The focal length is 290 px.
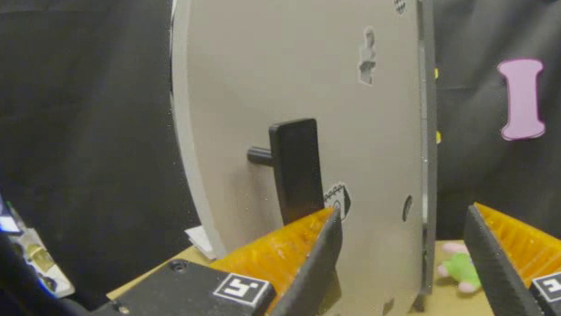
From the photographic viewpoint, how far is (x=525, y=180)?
740 mm

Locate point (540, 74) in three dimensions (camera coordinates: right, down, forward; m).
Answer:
(0.778, -0.264, 0.598)

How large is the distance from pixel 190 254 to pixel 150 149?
517 millimetres

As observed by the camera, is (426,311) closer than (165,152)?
Yes

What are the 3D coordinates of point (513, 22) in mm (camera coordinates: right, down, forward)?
(688, -462, 589)

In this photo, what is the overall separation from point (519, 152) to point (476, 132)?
0.576 feet

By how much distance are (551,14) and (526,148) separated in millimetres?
533

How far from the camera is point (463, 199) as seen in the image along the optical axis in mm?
890

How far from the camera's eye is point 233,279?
0.095 metres

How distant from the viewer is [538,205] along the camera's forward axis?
29.05 inches

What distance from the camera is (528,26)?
56.4 centimetres

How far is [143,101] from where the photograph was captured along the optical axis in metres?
1.140

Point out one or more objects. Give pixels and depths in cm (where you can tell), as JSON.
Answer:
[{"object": "green-pink toy", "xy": [459, 268], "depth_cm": 64.7}, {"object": "pale shoe cabinet door", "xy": [297, 64]}]

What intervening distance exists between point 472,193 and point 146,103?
1.333 m

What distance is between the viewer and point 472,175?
2.761 ft

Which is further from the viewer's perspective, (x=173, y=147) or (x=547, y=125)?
(x=173, y=147)

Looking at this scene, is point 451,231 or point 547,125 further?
point 451,231

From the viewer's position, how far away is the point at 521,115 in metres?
0.681
